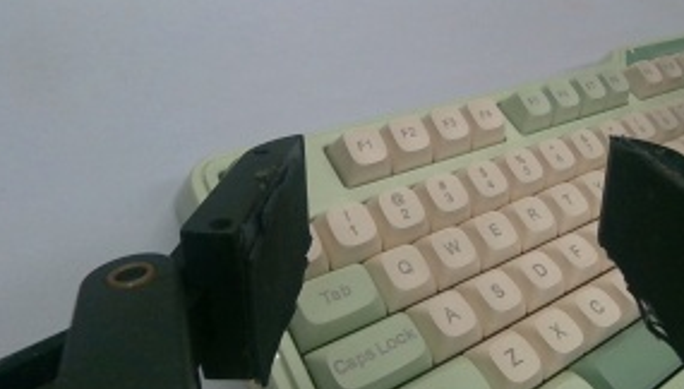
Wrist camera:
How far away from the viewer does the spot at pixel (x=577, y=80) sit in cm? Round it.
23
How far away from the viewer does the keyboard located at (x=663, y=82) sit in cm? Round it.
25
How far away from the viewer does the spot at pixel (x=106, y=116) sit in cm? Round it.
23
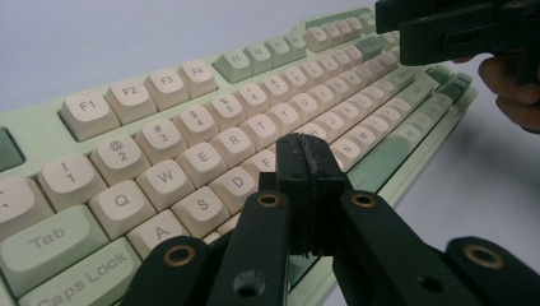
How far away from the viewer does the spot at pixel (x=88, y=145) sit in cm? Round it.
12
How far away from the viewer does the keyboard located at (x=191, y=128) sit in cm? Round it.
13
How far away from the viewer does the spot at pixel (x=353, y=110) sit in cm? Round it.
18
